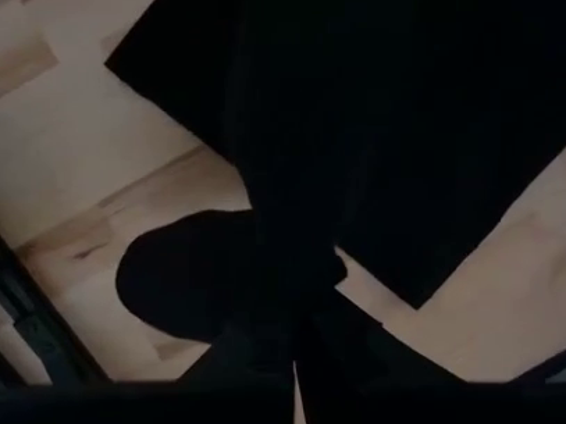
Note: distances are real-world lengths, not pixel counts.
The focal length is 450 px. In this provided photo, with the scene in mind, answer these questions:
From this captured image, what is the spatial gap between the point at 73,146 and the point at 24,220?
0.06 m

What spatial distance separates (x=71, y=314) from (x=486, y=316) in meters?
0.35

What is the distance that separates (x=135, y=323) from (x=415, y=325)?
23.7 cm

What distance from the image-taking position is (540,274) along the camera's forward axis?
41.2 cm

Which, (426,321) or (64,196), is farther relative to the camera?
(426,321)

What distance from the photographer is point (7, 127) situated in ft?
0.96

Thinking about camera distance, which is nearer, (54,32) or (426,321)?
(54,32)

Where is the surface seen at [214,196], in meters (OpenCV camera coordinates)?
(-0.051, -0.011, 0.335)

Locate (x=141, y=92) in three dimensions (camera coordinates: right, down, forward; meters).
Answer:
(-0.098, -0.082, 0.305)

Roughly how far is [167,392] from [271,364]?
2.9cm

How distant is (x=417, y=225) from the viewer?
1.224 feet

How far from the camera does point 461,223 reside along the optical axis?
14.97 inches

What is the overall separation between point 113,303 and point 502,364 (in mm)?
355

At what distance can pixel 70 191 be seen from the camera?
312 millimetres

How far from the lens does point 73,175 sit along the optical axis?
31.0 centimetres

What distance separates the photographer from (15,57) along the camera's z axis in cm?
28.4

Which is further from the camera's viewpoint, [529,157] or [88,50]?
[529,157]

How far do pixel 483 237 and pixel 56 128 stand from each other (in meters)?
0.34

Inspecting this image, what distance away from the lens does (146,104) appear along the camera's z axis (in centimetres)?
30.8

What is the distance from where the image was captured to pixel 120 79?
0.30 metres

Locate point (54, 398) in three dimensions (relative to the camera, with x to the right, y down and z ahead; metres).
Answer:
(-0.018, 0.014, 0.034)
